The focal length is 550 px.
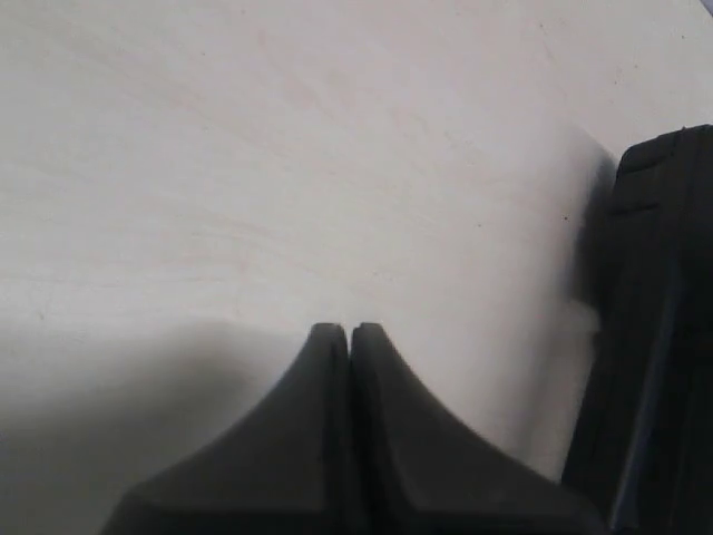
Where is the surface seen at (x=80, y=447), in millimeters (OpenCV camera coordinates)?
(-59, 44, 119)

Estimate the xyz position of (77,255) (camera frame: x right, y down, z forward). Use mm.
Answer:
(-62, 3, 124)

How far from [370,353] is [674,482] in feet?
0.55

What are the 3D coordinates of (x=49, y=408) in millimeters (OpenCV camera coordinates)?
(-64, 35, 116)

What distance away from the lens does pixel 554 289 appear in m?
0.25

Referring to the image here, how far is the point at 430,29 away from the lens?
218mm

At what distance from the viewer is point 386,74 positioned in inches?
7.79

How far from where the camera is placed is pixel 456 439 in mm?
72

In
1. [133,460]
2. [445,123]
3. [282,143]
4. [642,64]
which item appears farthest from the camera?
[642,64]

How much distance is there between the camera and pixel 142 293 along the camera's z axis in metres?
0.13

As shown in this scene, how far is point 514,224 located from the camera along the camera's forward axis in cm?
23.8

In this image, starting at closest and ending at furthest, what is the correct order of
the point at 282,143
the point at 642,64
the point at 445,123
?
the point at 282,143 → the point at 445,123 → the point at 642,64

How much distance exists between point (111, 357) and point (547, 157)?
21.3 centimetres

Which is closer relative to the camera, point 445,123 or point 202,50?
point 202,50

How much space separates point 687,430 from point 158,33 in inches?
8.98

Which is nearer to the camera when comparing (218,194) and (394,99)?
(218,194)

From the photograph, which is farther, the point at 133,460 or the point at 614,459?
the point at 614,459

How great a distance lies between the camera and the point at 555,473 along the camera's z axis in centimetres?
22.7

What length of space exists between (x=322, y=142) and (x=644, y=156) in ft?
0.59

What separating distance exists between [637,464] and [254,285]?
0.14 metres

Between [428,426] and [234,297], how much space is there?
0.276 feet

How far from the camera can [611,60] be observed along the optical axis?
0.33 m

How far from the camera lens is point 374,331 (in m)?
0.11
